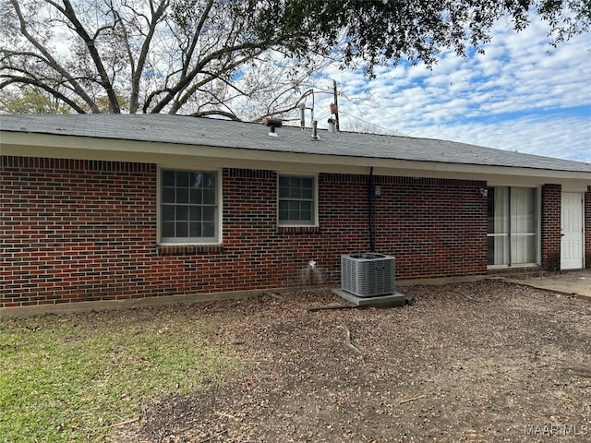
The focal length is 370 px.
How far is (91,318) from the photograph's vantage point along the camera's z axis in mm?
5406

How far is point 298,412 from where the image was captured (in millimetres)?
2902

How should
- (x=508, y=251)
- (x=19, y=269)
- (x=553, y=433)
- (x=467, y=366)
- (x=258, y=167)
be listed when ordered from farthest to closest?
(x=508, y=251)
(x=258, y=167)
(x=19, y=269)
(x=467, y=366)
(x=553, y=433)

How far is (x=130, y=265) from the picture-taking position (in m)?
6.07

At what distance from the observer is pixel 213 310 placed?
5922 millimetres

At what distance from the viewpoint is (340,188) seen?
7.46m

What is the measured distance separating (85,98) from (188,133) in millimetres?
13769

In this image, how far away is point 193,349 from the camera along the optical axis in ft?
13.9

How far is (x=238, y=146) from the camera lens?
6.25 meters

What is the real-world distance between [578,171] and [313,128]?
6.43m

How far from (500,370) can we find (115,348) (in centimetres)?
410

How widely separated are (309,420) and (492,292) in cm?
600

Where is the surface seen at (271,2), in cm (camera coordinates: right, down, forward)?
(-31, -287, 489)

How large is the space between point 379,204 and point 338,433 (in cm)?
566

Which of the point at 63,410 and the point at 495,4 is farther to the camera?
the point at 495,4

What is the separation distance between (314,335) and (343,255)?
273 centimetres

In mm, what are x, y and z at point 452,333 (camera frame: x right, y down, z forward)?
(2061, 1469, 4887)

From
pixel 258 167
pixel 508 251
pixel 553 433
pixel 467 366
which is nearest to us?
pixel 553 433

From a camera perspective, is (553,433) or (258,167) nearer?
(553,433)

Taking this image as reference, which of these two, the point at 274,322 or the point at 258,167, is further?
the point at 258,167

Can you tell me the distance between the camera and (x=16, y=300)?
18.1ft

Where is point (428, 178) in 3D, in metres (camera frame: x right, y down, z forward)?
(2.90, -0.93, 8.12)

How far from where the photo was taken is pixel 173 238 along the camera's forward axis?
21.3 ft
